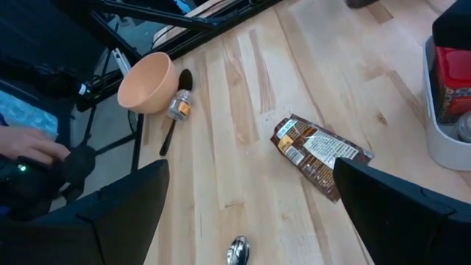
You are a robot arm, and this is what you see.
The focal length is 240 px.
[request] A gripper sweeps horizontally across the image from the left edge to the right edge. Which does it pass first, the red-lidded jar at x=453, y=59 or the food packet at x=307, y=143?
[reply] The food packet
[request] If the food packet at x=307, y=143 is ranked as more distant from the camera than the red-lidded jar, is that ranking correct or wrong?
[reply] Correct
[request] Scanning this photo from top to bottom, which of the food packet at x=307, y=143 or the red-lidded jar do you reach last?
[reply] The food packet
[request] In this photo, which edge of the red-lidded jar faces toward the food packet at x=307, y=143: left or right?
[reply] Left
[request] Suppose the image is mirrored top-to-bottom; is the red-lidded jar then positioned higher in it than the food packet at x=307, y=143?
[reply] No
